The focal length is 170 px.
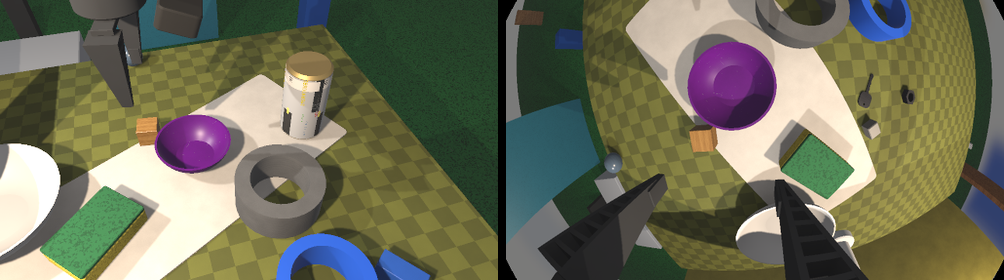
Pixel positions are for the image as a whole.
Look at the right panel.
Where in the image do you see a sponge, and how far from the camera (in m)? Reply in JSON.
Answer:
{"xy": [815, 165], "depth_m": 0.232}

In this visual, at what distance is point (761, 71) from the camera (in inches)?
8.05

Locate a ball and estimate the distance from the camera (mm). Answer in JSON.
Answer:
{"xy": [613, 162], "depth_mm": 238}

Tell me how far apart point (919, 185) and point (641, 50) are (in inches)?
26.65

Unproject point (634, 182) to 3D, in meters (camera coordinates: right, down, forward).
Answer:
(-0.248, 0.088, 0.287)

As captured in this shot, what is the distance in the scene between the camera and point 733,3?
0.604 feet

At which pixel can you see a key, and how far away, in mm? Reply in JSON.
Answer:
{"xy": [866, 94], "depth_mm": 225}

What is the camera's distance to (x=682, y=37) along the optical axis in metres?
0.20

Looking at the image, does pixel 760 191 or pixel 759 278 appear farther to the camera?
pixel 759 278

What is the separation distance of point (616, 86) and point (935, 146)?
70.5 centimetres

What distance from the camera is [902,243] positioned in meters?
0.33

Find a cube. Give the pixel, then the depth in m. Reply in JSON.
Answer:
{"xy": [703, 137], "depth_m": 0.219}

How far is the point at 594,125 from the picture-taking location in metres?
1.06

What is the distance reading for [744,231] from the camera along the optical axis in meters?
0.28

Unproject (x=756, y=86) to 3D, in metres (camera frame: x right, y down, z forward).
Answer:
(0.002, -0.072, 0.220)

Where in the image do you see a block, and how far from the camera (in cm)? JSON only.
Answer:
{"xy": [871, 129], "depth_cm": 22.4}

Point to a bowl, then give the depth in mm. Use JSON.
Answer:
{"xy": [732, 86], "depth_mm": 222}

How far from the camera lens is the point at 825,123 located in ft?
0.79

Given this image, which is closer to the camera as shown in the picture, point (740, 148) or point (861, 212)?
point (740, 148)

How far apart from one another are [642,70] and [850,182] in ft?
1.34

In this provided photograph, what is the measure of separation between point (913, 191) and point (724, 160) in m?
0.48

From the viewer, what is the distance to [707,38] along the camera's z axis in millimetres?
202

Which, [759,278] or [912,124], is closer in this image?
[912,124]
